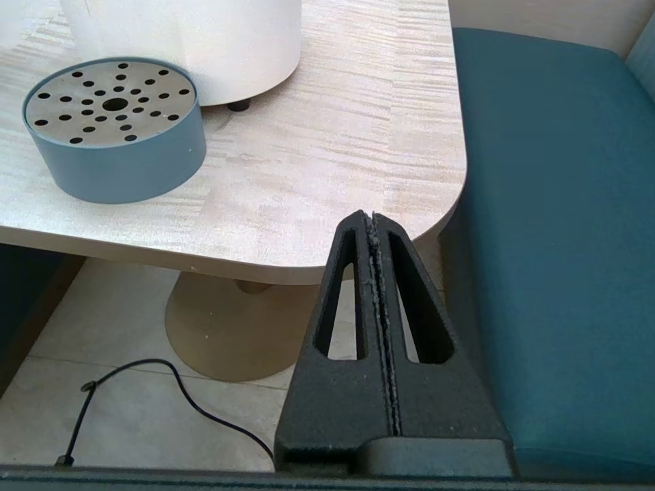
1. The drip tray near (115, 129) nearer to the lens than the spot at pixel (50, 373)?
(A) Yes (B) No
A
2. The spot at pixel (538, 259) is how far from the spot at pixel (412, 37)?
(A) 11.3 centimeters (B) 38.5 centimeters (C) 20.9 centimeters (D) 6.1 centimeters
B
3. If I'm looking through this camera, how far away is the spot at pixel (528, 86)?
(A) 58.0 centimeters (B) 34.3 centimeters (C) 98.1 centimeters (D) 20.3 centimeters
C
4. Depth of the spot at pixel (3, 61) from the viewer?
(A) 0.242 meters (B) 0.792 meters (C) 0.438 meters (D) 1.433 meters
C
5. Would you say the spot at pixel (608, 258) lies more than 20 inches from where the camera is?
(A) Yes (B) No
A
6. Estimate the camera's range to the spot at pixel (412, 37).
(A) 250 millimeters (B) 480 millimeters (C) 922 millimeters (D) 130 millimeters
B
